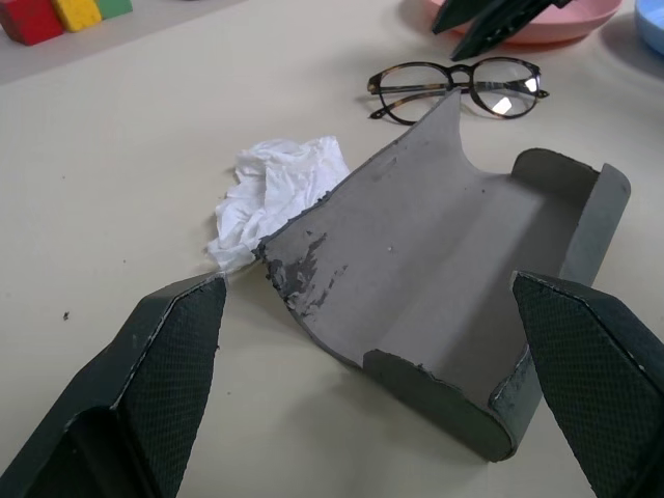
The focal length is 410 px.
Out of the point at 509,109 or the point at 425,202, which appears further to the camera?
the point at 509,109

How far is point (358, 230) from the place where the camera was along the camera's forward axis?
0.189 metres

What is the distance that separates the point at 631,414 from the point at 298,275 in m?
0.123

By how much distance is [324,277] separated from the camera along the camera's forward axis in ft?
0.588

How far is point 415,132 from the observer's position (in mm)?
206

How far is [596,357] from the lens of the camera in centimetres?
7.0

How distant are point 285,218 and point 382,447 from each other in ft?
0.385

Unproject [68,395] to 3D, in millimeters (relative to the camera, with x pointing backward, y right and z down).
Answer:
(-58, -37, 21)

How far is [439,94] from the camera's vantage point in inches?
12.42

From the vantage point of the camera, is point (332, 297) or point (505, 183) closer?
point (332, 297)

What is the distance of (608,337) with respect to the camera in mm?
68

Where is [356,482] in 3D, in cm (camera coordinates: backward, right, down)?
(-13.7, 0.8, 7.7)

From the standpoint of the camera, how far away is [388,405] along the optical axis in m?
0.154

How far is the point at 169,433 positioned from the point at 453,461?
0.106 metres

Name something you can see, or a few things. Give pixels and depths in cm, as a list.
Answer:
- crumpled tissue [275, 196]: 22.4 cm

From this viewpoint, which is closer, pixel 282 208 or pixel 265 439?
pixel 265 439

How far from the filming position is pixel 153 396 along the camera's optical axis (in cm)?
6.4

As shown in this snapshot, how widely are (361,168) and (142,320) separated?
0.130m
